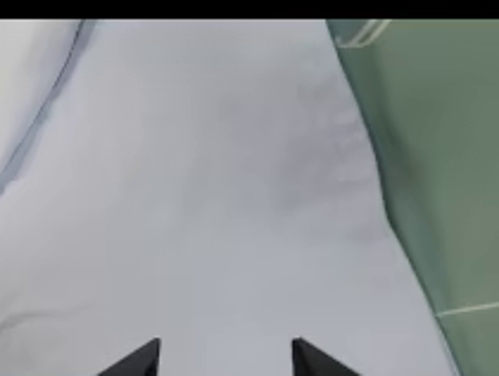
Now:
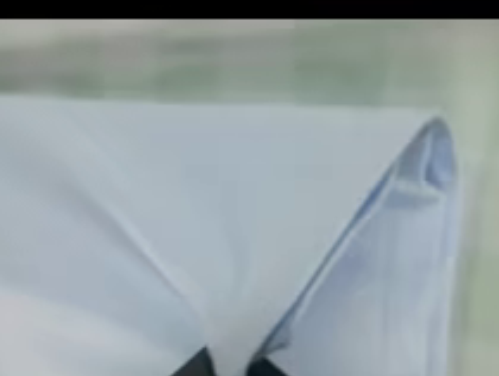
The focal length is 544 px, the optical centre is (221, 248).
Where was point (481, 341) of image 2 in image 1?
out of view
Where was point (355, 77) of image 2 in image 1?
out of view
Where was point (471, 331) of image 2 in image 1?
out of view
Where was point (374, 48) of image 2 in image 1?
out of view
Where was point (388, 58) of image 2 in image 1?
out of view
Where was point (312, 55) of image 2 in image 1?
out of view
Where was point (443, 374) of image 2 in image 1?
out of view
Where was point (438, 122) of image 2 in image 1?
out of view
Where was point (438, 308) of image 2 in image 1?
out of view
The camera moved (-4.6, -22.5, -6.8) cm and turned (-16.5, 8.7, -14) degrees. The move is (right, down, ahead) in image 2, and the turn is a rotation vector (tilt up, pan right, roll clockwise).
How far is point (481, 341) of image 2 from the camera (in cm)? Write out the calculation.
Match in image 1: out of view, so can't triangulate
Estimated depth: about 23.6 cm
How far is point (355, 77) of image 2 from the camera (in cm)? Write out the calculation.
Match in image 1: out of view, so can't triangulate
Estimated depth: about 23.0 cm
